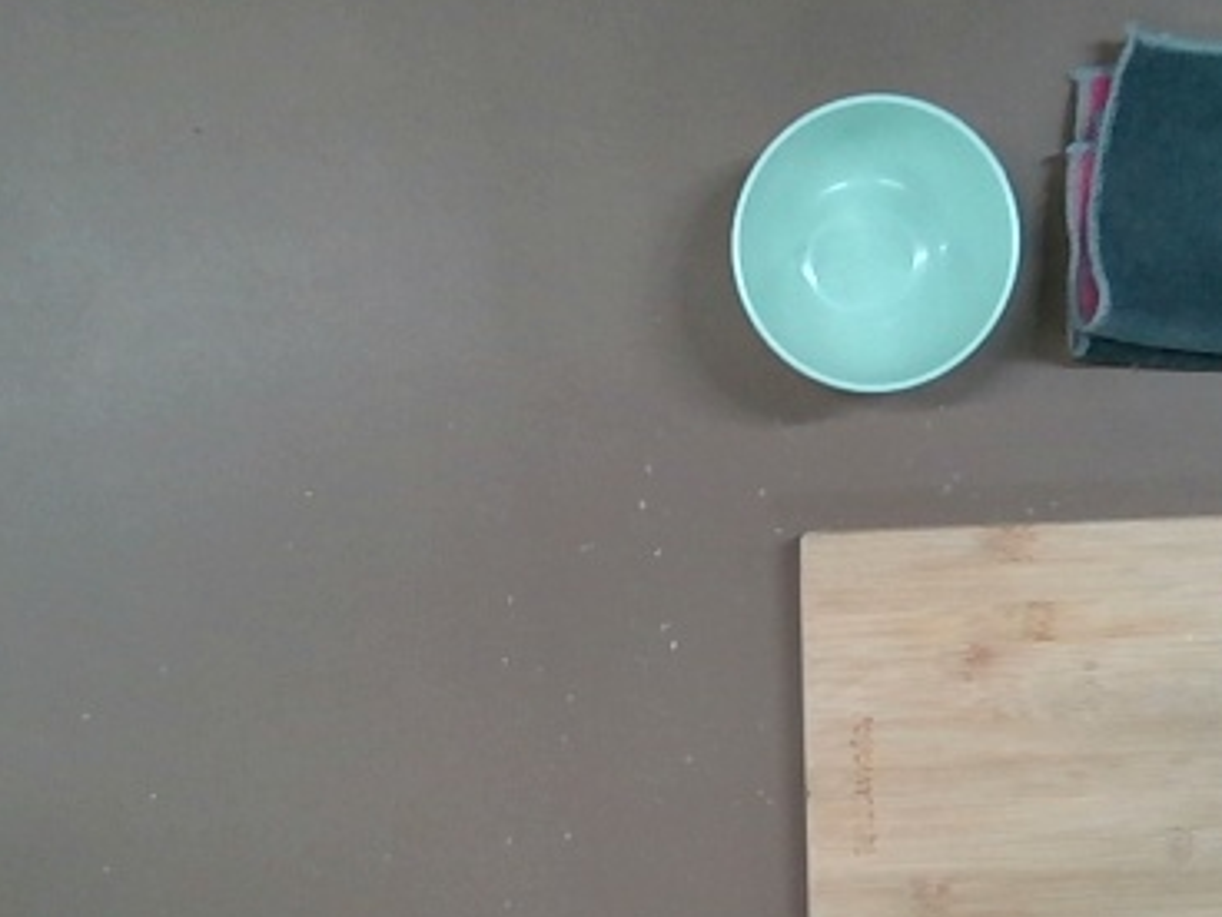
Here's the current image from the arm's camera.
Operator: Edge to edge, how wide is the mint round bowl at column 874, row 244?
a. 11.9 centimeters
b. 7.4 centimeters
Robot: a. 11.9 centimeters
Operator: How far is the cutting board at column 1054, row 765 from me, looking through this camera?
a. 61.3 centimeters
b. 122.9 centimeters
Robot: a. 61.3 centimeters
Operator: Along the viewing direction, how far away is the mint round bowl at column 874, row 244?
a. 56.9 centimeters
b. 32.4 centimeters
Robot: a. 56.9 centimeters
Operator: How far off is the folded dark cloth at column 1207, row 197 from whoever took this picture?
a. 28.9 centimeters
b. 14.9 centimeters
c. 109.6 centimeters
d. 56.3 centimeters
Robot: d. 56.3 centimeters
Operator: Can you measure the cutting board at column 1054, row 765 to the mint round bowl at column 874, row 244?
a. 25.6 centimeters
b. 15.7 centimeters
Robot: a. 25.6 centimeters
